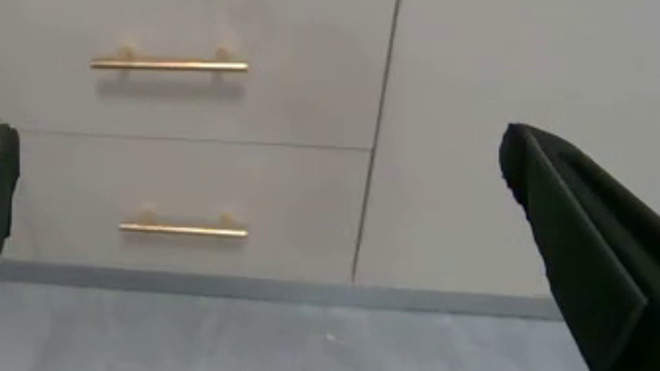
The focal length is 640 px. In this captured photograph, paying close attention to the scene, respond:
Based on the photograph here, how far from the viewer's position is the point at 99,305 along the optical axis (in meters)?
0.896

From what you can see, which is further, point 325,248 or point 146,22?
point 325,248

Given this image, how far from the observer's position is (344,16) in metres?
0.606

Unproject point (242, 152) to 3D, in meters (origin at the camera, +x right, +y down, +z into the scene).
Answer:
(-0.099, -0.037, 0.714)

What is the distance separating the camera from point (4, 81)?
2.075ft

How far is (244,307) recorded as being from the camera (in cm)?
91.7

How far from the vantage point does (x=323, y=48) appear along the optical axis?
2.061 ft

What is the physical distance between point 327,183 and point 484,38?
23.5 cm

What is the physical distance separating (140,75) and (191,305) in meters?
0.396

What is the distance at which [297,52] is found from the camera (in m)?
0.629

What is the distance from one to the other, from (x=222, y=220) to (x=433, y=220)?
0.254 metres

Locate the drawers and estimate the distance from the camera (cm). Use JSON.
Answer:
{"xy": [179, 20], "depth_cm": 59.6}

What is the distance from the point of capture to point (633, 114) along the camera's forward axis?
710 millimetres

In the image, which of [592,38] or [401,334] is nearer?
[592,38]

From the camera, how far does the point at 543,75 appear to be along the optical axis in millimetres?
668

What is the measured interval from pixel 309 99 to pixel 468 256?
320 mm

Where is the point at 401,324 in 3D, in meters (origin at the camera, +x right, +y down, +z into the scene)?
(0.094, 0.192, 0.922)
